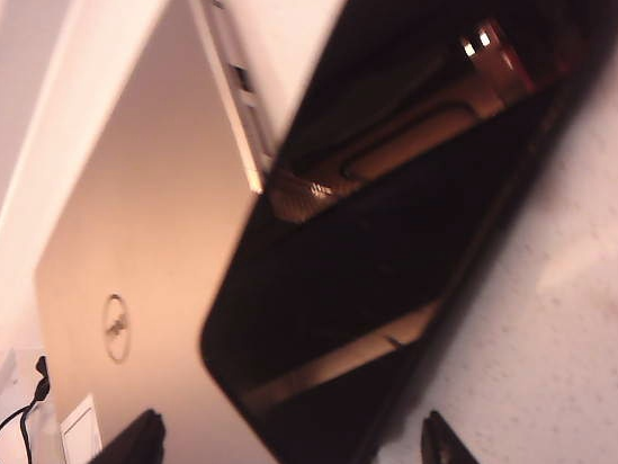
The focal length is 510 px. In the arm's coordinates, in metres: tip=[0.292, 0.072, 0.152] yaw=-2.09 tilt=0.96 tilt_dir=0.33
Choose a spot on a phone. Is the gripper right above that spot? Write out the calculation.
Phone: pixel (454, 70)
Going straight down, the gripper lands at: (498, 372)
Gap right in the picture ~ -0.006 m
Gap up in the picture ~ 0.083 m
Picture right, in the arm's axes = (cos(yaw), sin(yaw)) = (cos(-2.09), sin(-2.09)) = (-0.496, -0.868)
Picture up, in the arm's axes = (-sin(yaw), cos(yaw)) = (0.868, -0.496)
Move = gap right * picture right + gap up * picture up = -0.006 * (-0.496, -0.868) + 0.083 * (0.868, -0.496) = (0.075, -0.036) m
New position = tip + move = (0.292, 0.072) + (0.075, -0.036) = (0.367, 0.036) m
Distance to move = sqrt(0.075**2 + (-0.036)**2) = 0.083 m
Lined up (within 0.02 m)? 0.083 >= 0.02, so no
